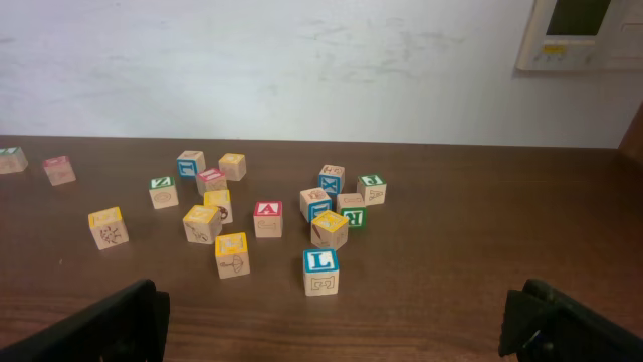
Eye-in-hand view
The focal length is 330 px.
**is the yellow block at x=231, y=244 left of the jaws**
Yes

**Say whether the cube at x=319, y=259 is less than 0.1 m from the pincer tips.**
No

**if the hand moves 0.089 m straight ahead, does it still fall short of the yellow block at x=231, y=244**
Yes

